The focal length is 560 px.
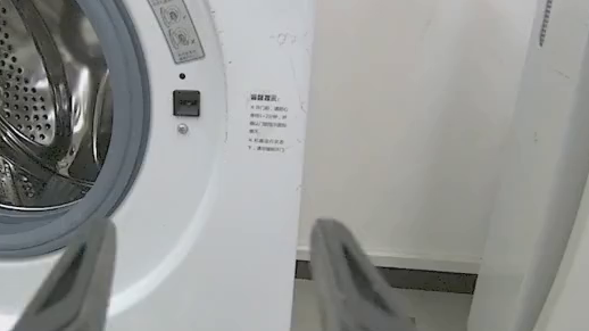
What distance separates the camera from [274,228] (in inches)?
18.56

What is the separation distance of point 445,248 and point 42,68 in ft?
2.428

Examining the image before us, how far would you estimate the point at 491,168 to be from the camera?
0.978 m

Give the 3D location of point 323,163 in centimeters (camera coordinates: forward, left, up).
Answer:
(98.1, -4.8, 0.3)

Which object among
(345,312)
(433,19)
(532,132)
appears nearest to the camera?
(345,312)

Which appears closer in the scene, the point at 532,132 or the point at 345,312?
the point at 345,312

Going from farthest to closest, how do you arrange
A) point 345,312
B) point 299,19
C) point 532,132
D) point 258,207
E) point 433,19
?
1. point 433,19
2. point 532,132
3. point 258,207
4. point 299,19
5. point 345,312

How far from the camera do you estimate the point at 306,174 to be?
0.991 meters

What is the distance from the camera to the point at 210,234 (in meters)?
0.476

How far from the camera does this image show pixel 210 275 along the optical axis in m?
0.491

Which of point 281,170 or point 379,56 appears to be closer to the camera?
point 281,170

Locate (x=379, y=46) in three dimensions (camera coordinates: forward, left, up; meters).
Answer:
(0.915, -0.128, 0.184)

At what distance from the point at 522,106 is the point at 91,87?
0.590 m

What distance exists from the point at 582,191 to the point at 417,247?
400mm

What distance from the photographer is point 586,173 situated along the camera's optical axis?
2.148 ft

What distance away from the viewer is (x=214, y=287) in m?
0.495

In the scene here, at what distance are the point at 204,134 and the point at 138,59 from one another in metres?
0.080

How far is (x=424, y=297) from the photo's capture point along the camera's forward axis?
1047 mm

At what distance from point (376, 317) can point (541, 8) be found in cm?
72.0

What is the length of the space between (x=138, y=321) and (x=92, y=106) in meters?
0.423

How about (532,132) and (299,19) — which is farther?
(532,132)

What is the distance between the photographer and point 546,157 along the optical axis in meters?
0.692

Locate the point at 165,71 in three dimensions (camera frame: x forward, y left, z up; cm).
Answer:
(44.4, 10.3, 7.6)
